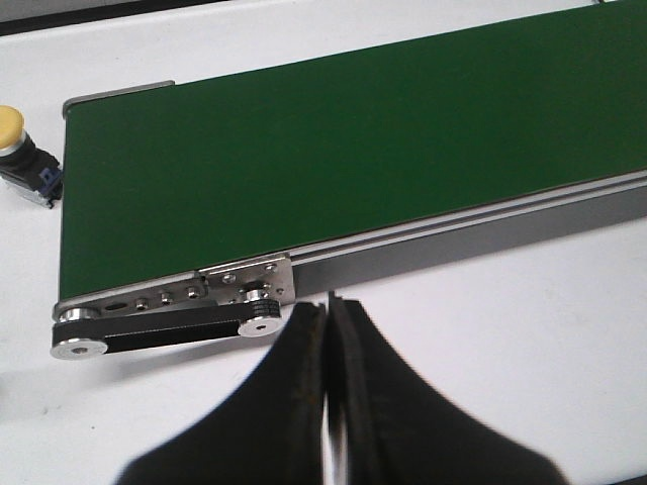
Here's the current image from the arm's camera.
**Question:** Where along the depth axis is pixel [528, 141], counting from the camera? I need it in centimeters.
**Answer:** 32.1 cm

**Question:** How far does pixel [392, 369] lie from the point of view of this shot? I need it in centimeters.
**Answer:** 8.6 cm

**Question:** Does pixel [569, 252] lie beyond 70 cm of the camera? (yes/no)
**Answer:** no

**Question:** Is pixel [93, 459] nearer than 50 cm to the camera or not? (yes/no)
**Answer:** yes

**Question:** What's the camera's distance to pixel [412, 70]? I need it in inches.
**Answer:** 14.1 in

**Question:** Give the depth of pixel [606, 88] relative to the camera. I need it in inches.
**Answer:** 13.5 in

